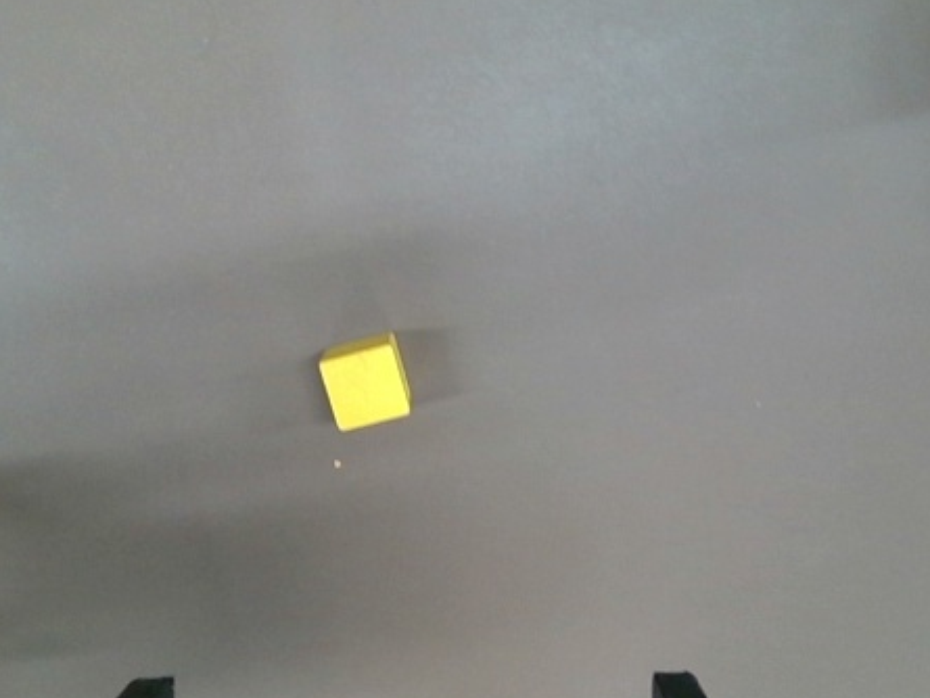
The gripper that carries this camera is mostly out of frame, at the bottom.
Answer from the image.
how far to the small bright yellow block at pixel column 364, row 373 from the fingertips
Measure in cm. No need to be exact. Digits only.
38
